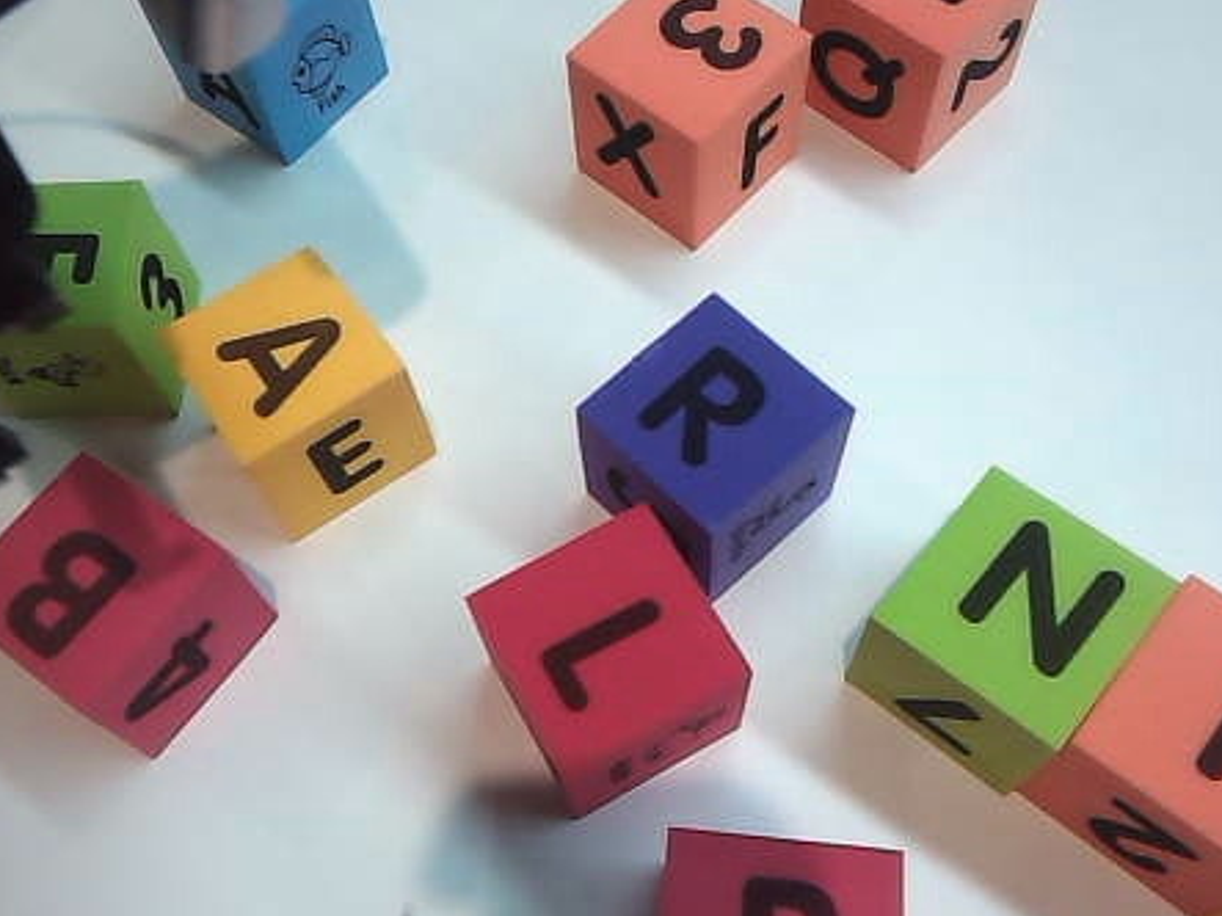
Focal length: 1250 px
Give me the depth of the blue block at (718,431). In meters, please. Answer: The depth is 0.314 meters.
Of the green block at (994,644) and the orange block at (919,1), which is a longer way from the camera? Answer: My answer is the orange block.
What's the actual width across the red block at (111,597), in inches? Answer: My estimate is 2.6 inches.
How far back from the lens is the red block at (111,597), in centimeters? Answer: 30.9 centimeters.
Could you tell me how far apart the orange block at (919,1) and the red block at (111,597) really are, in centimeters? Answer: approx 27.7 centimeters
